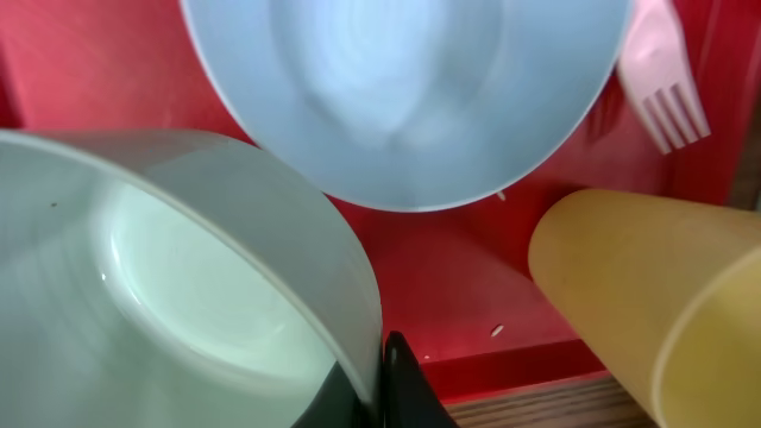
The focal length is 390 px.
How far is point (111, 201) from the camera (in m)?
0.116
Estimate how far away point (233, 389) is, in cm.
14.0
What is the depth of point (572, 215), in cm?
15.8
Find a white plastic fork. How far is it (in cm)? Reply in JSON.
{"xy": [654, 64], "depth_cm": 15.0}
